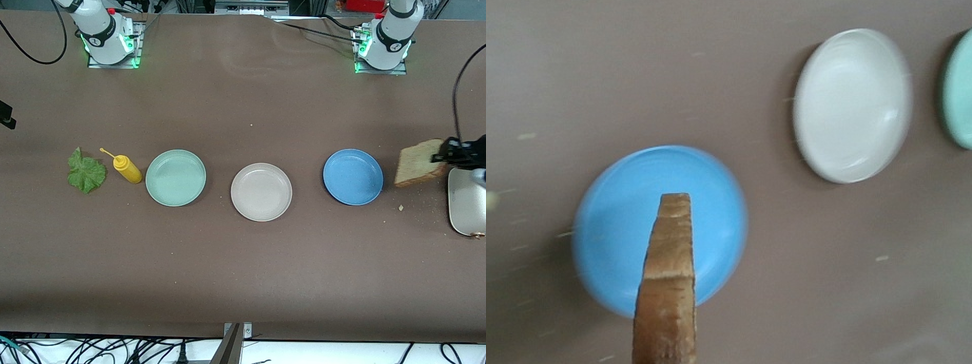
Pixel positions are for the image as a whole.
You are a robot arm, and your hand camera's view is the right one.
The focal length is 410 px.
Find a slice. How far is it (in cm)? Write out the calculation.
Location: (665, 299)
Opposite edges: (636, 307), (694, 307)
Size in the image = 694 − 636 = 58 px
Real size ≈ 1.9 cm
Depth = focal length × real size / size in the image = 410 × 1.9 / 58 = 13.4 cm
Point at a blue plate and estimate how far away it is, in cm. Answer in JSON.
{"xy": [711, 188], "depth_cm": 49.0}
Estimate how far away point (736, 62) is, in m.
0.484
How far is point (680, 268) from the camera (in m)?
0.143
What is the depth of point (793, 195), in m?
0.560
